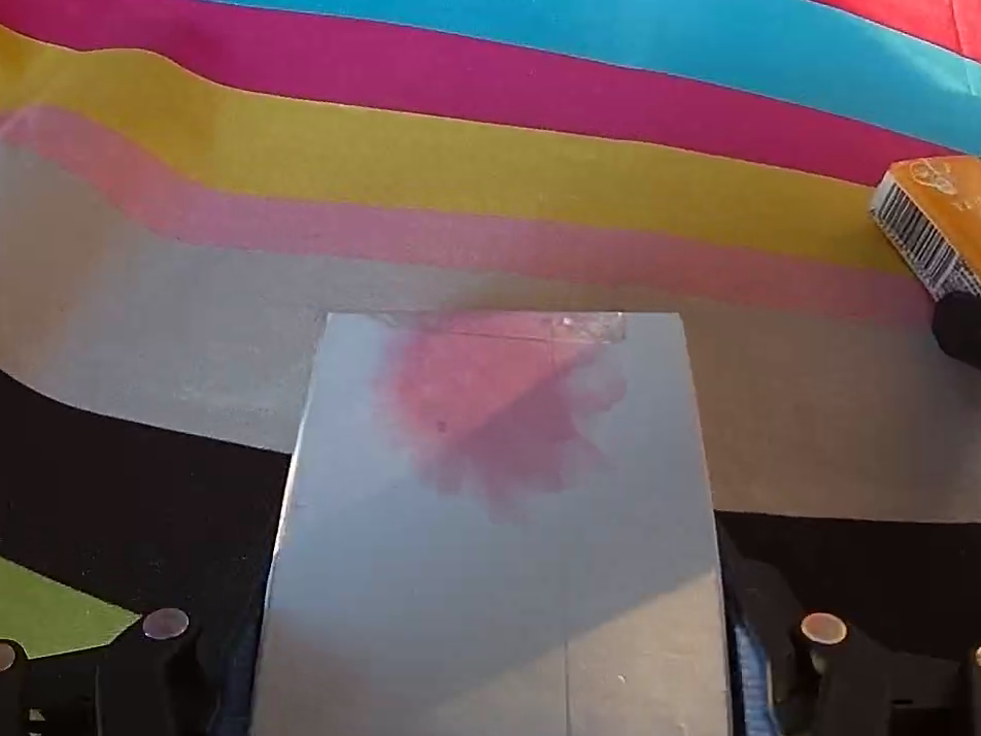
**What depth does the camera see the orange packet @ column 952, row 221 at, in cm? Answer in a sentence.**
Seen from the camera, the orange packet @ column 952, row 221 lies at a depth of 15 centimetres.

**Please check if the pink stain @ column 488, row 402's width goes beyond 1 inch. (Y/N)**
Y

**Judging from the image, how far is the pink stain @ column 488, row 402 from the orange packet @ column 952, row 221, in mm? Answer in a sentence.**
The Euclidean distance from the pink stain @ column 488, row 402 to the orange packet @ column 952, row 221 measures 147 millimetres.

